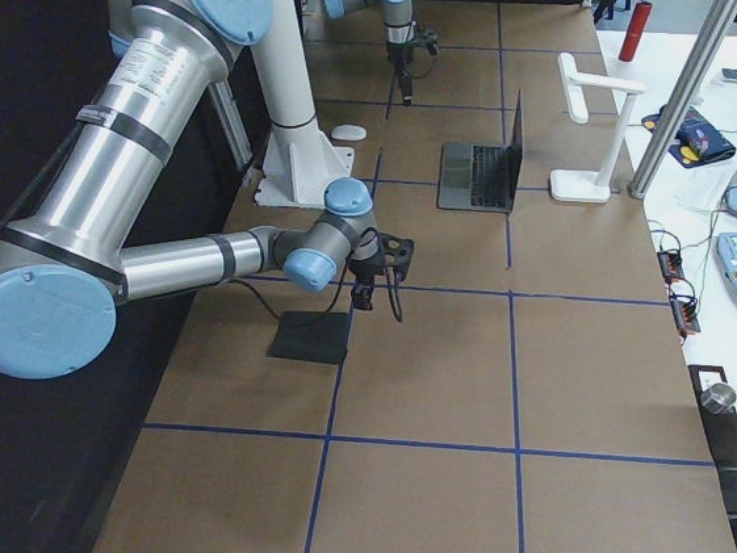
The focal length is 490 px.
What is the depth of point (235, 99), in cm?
128.6
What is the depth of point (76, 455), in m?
0.98
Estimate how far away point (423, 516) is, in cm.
93.3
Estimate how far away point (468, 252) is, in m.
1.32
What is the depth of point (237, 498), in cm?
95.6
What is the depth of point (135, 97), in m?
0.52
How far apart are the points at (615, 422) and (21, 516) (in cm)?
113.3
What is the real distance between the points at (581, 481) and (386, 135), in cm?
119.1
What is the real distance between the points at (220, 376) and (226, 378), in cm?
1.9
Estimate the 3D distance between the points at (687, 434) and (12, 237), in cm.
116.4
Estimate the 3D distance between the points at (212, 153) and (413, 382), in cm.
95.9
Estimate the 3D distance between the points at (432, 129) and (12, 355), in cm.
140.3
